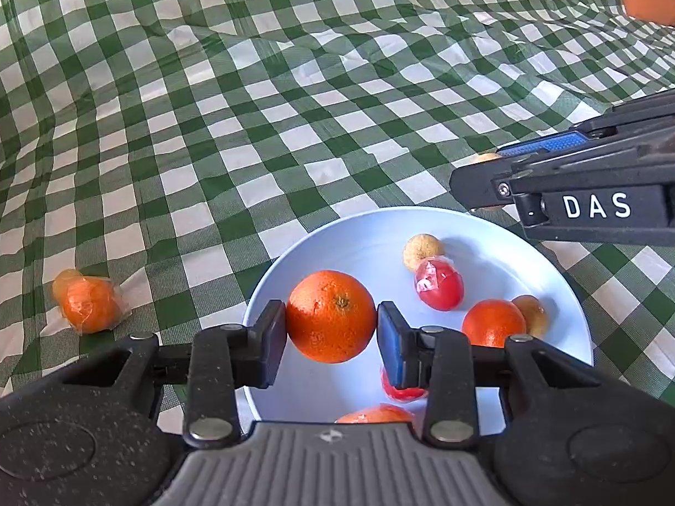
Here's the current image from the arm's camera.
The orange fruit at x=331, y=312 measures 3 centimeters across.
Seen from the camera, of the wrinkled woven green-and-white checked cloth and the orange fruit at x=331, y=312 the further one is the wrinkled woven green-and-white checked cloth.
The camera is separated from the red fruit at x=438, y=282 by 23 centimeters.
